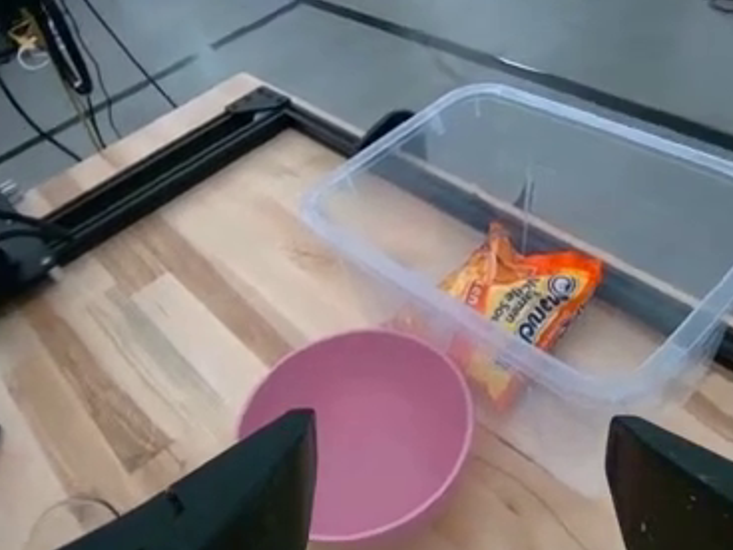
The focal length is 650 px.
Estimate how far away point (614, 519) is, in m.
0.404
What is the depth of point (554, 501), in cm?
41.9
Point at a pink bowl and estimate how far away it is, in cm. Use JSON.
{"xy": [361, 431], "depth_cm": 46.1}
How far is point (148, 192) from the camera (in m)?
0.718
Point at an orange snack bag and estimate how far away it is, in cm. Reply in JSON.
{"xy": [520, 299], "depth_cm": 47.9}
